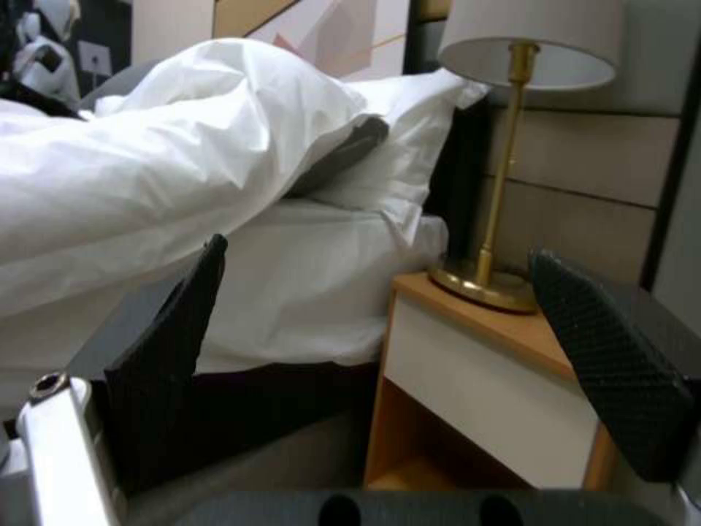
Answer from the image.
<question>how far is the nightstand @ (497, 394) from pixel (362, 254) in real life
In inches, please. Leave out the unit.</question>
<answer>12.1</answer>
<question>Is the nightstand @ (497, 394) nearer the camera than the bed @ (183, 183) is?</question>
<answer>no</answer>
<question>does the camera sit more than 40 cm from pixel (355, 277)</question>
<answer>yes</answer>
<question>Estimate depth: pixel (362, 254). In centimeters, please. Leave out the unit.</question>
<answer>71.1</answer>
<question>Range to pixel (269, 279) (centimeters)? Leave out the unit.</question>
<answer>58.0</answer>
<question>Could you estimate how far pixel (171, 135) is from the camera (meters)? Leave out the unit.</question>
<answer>0.450</answer>
